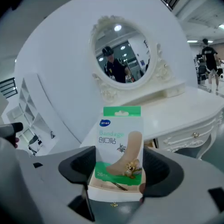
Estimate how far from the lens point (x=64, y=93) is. 80 centimetres.
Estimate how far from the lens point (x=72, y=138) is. 110 centimetres.
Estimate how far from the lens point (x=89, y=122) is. 93 centimetres.
